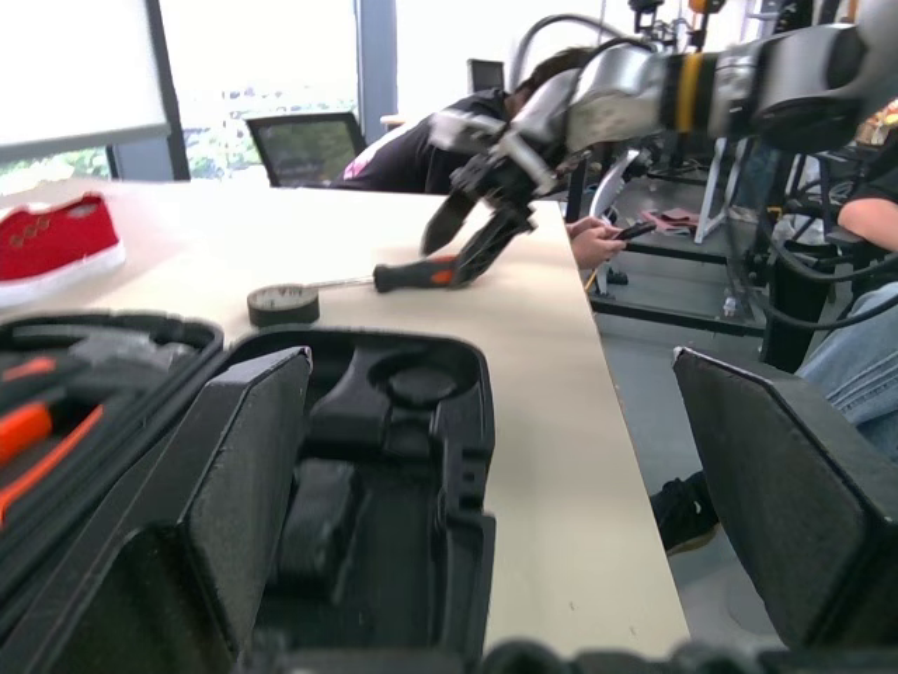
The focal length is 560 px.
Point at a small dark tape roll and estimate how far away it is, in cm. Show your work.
Location: (275, 305)
Edge pixels: (249, 309), (319, 302)
Apparent size = sqrt((319 - 249)^2 + (309 - 302)^2) = 70 px
True size ≈ 4.6 cm
Depth = focal length * true size / apparent size = 560 * 4.6 / 70 = 36.8 cm
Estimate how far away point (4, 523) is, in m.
0.180
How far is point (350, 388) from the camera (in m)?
0.271
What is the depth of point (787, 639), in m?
0.069
